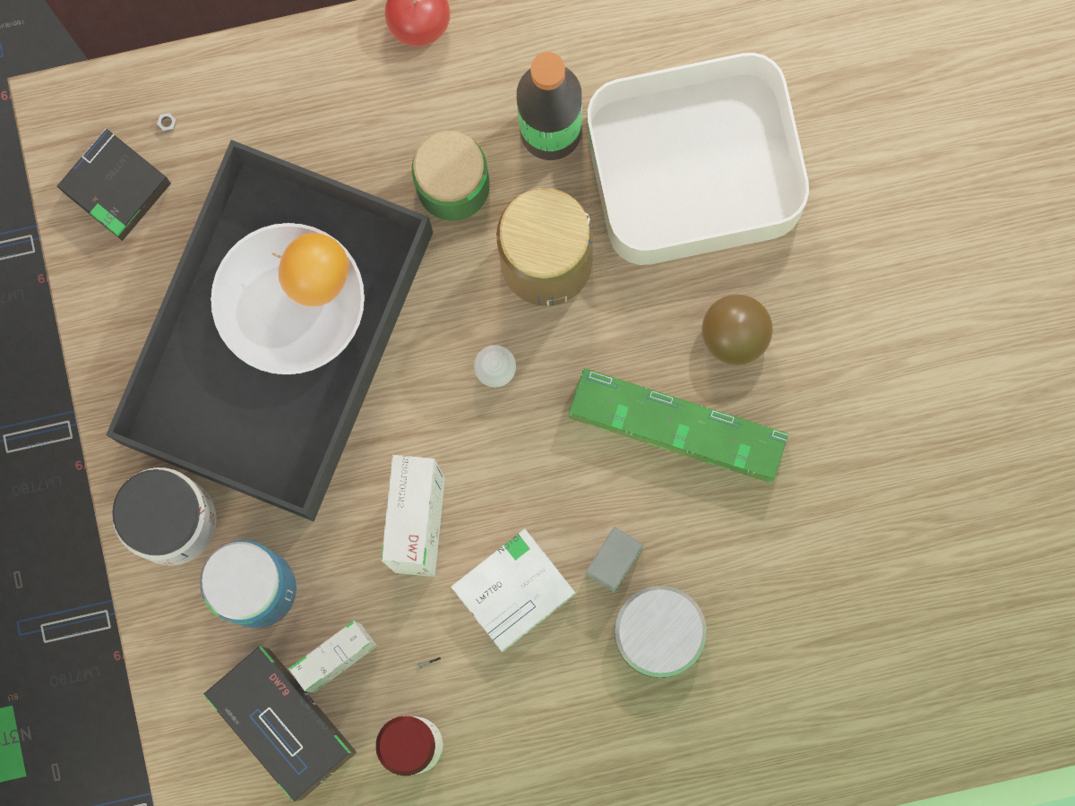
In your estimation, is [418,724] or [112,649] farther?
[112,649]

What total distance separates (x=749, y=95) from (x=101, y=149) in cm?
62.3

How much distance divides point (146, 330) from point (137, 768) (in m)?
0.881

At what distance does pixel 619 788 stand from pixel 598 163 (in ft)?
1.915

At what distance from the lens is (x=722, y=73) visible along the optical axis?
8.088ft

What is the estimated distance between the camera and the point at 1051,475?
243.3 centimetres

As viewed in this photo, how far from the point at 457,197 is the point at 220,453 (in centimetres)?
33.5

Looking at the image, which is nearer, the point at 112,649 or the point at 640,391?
the point at 640,391

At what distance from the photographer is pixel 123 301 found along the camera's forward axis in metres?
2.469

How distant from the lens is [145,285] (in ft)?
8.106

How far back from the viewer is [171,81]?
2496 millimetres

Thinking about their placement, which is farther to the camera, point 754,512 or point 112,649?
point 112,649

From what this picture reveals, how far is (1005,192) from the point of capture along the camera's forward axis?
246.8 centimetres

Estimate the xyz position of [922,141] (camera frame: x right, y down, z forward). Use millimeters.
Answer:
(370, -251, 2476)

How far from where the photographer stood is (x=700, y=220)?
246.7 cm

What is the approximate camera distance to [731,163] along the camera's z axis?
247.3cm

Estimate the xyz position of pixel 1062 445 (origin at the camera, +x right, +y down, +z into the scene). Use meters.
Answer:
(0.497, 0.040, 2.436)

